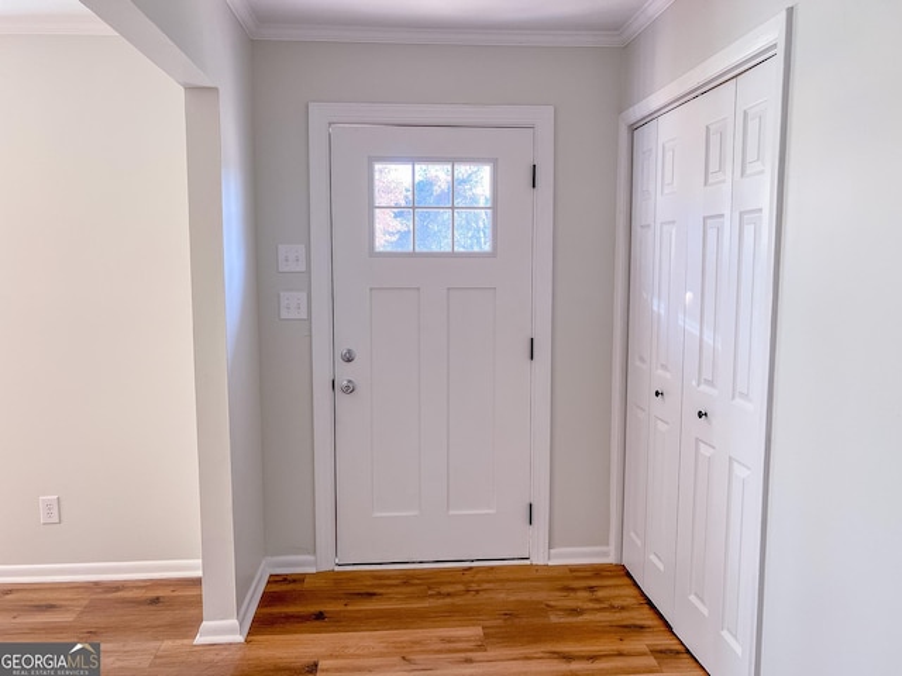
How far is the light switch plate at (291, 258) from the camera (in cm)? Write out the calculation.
Endpoints: (277, 258), (306, 258)
True size ≈ 12.8 cm
Apparent size = 306 − 277 = 29 px
Focal length ≈ 600 px
Depth = focal length × true size ÷ apparent size = 600 × 12.8 ÷ 29 = 264.8 cm
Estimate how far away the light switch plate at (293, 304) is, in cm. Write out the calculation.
Endpoints: (293, 291), (293, 320)
True size ≈ 12.8 cm
Apparent size = 320 − 291 = 29 px
Depth = focal length × true size ÷ apparent size = 600 × 12.8 ÷ 29 = 264.8 cm
